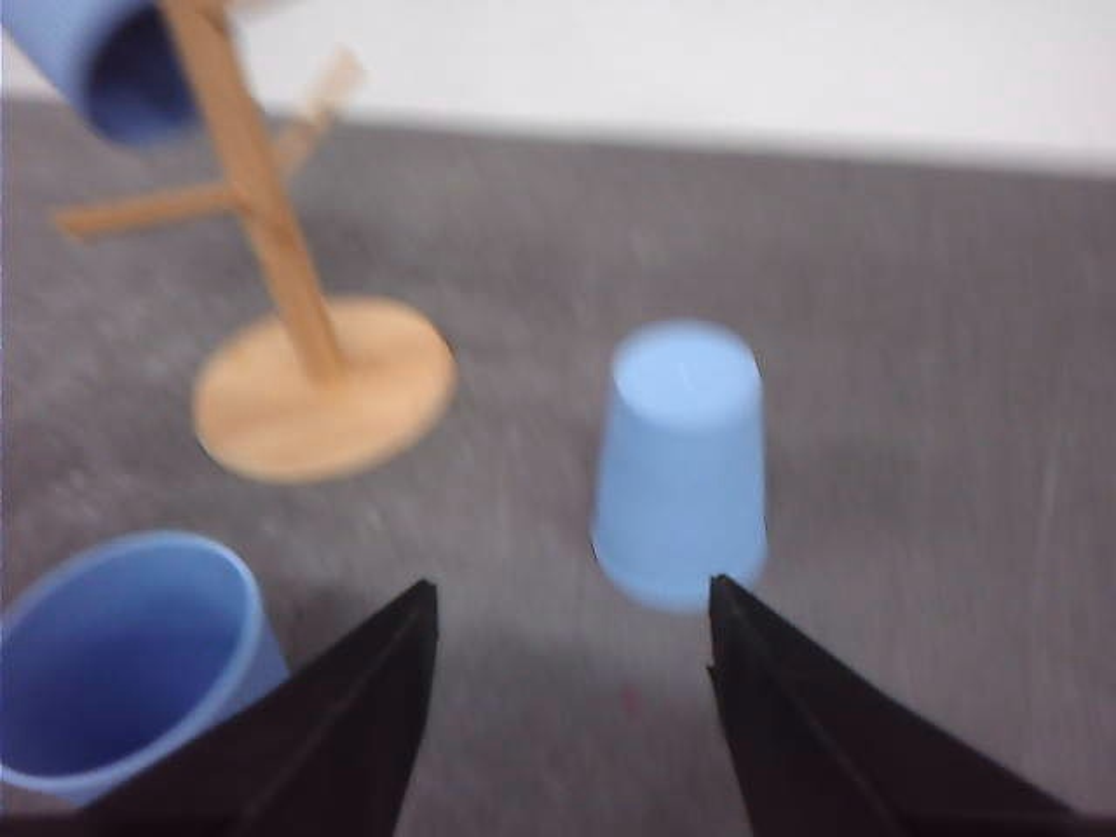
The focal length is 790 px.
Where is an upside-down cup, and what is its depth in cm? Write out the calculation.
Position in the image: (680, 461)
Opposite edges: (598, 466), (764, 466)
Span in pixels = 764 - 598 = 166 px
True span ~ 6.9 cm
Distance from the camera = focal length * true span / span in pixels = 790 * 6.9 / 166 = 32.8 cm
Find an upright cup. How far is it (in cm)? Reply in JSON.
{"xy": [122, 654], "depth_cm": 28.0}
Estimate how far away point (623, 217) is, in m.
0.60
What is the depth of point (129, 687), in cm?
28.6
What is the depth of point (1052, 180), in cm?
59.9
